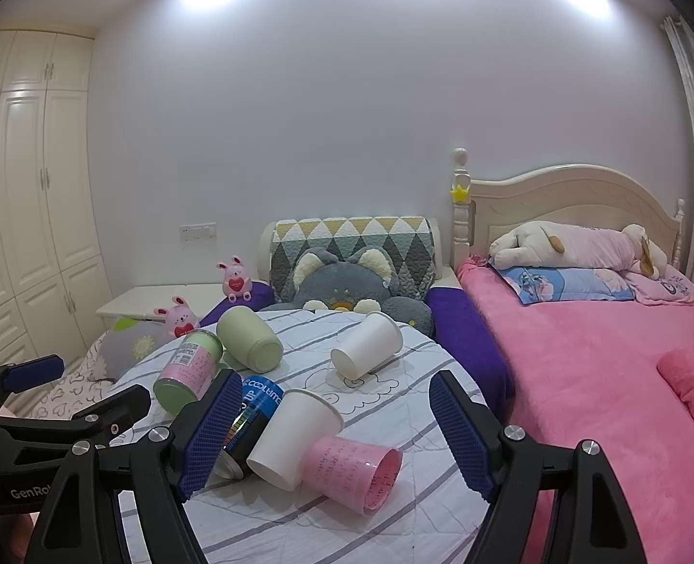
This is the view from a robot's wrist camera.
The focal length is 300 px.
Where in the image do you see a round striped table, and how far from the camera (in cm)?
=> (301, 546), 17.1 centimeters
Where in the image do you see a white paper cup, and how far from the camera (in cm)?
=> (294, 440), 23.6 centimeters
